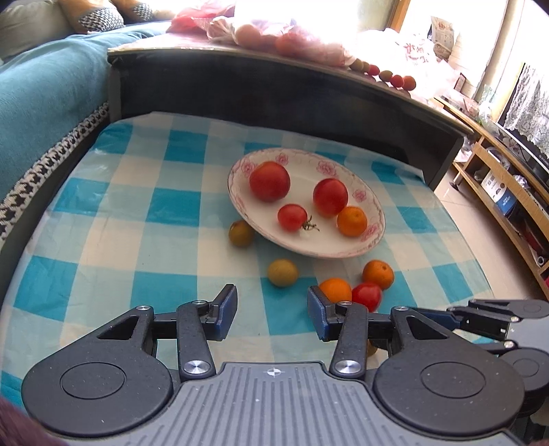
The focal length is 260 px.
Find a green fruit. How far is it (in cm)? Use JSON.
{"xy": [282, 272], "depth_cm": 21.6}
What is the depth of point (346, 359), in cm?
6.4
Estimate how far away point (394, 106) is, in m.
0.34
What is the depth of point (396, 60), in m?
0.49
